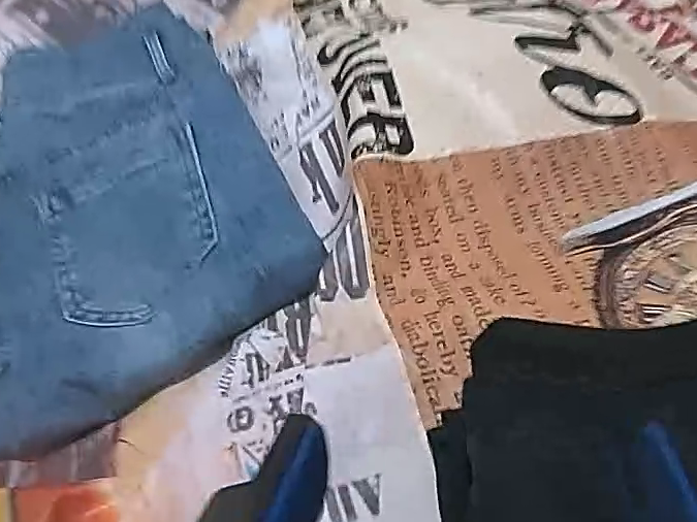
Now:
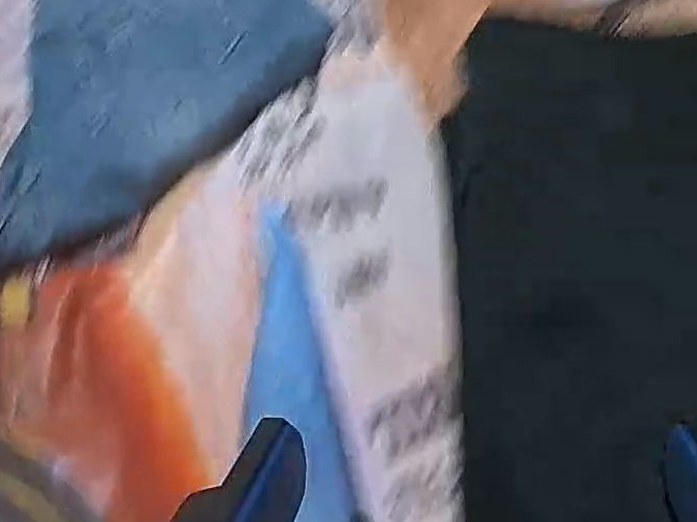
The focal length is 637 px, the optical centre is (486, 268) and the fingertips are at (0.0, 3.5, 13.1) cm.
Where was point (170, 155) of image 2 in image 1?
[145, 370]
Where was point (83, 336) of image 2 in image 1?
out of view
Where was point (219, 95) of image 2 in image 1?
[196, 308]
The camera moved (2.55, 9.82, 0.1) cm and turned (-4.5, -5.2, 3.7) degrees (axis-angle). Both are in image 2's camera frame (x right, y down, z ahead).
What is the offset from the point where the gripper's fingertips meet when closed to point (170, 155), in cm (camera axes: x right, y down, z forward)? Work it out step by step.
Match in image 1: (145, 370)
Lens distortion: too large to triangulate
Depth by eye ≈ 30.8 cm
Right of the camera ≈ -16.9 cm
Down from the camera ≈ -6.1 cm
Offset = (right, down, depth) - fingertips = (-16.9, -6.1, 30.8) - (0.0, 3.5, 13.1) = (-16.9, -9.6, 17.7) cm
Is that point where the fingertips would close? no
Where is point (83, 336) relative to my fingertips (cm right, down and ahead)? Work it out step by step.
Match in image 1: out of view, so can't triangulate
Depth by eye ≈ 26.2 cm
Right of the camera ≈ -19.5 cm
Down from the camera ≈ 3.3 cm
Offset = (right, down, depth) - fingertips = (-19.5, 3.3, 26.2) - (0.0, 3.5, 13.1) = (-19.5, -0.2, 13.1) cm
Is that point where the fingertips would close? no
